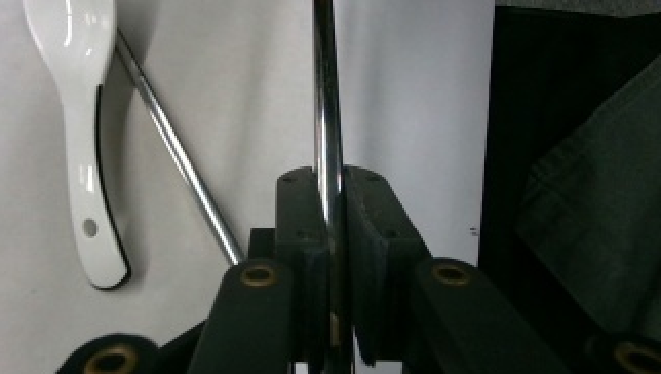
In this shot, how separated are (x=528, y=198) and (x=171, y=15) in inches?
7.32

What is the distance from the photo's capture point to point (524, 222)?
0.735 ft

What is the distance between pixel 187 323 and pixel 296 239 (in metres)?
0.08

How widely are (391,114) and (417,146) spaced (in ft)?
0.05

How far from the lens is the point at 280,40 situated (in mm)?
178

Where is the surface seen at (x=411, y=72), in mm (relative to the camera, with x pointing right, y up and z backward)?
(31, 45, -176)

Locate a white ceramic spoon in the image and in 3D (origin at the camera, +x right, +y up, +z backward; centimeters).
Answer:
[76,81], at (-9.7, 4.1, -16.1)

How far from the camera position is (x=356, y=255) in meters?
0.09

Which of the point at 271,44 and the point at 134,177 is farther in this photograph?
the point at 271,44

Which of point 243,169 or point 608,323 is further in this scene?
point 608,323

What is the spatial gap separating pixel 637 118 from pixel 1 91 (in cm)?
28.8

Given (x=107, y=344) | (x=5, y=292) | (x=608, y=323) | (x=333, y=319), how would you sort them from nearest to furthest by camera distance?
(x=107, y=344), (x=333, y=319), (x=5, y=292), (x=608, y=323)

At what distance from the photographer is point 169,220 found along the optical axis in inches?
6.01

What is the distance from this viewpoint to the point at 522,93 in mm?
239

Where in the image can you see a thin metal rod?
[325, 81]

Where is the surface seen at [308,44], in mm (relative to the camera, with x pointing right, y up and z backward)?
(-9, 58, -178)

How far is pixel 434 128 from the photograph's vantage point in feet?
0.55

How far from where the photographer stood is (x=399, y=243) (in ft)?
0.25

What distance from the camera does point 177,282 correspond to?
0.15m
